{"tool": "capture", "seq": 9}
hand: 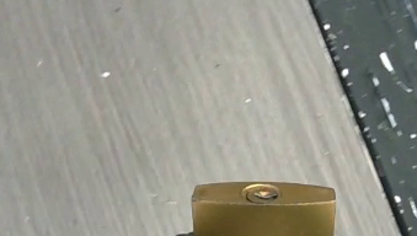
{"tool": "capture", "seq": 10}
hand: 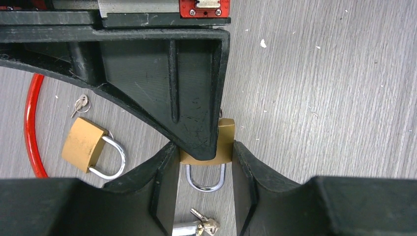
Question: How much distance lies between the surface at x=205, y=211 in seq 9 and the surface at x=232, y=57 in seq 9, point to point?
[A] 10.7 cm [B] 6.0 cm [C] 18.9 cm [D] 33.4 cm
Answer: C

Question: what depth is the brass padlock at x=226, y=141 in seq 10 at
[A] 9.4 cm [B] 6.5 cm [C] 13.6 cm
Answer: C

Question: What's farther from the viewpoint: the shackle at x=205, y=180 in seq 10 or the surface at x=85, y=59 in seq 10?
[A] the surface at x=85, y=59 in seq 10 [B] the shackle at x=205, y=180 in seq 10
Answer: B

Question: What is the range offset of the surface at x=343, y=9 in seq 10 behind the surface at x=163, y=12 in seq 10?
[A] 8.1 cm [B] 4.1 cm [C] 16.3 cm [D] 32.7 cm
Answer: C

